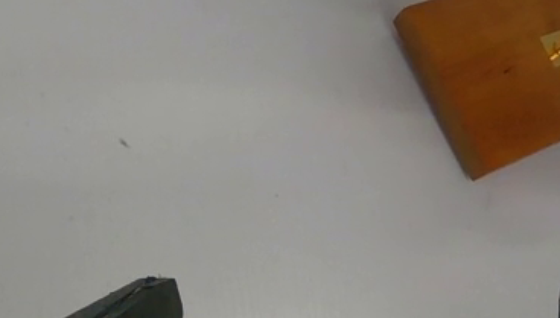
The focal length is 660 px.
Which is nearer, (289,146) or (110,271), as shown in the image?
(110,271)

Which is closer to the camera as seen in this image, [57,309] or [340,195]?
[57,309]

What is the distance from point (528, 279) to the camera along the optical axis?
40.4 centimetres

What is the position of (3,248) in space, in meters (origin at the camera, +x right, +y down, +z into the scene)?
(-0.138, 0.046, 0.354)

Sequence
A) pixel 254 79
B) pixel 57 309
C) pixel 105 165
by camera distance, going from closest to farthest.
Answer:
pixel 57 309 → pixel 105 165 → pixel 254 79

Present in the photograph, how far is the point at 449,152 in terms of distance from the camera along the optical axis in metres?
0.43

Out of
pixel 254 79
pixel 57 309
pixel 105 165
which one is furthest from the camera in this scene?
pixel 254 79

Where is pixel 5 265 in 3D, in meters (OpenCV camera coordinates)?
(-0.137, 0.055, 0.351)

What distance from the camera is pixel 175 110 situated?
39.9 centimetres

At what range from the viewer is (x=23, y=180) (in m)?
0.37

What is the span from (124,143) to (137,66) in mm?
49

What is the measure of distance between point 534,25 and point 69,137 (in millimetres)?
312

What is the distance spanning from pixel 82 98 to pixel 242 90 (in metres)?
0.09

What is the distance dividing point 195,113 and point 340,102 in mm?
90

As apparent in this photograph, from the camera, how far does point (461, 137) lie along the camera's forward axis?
1.360 ft

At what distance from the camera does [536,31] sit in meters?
0.45

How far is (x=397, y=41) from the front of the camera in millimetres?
448

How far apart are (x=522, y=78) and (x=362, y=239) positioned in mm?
159

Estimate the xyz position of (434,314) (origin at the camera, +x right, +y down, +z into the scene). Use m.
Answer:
(0.093, 0.093, 0.384)

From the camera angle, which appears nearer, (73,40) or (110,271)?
(110,271)

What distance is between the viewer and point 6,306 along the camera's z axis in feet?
1.13

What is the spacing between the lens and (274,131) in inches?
16.00

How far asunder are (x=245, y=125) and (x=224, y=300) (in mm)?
105
